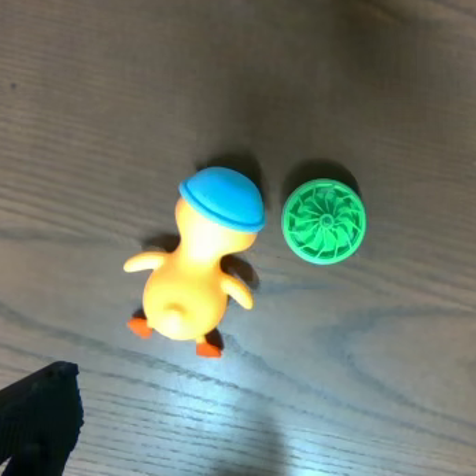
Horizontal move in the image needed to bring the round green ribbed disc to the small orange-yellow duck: left.
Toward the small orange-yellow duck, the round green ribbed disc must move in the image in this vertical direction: down.
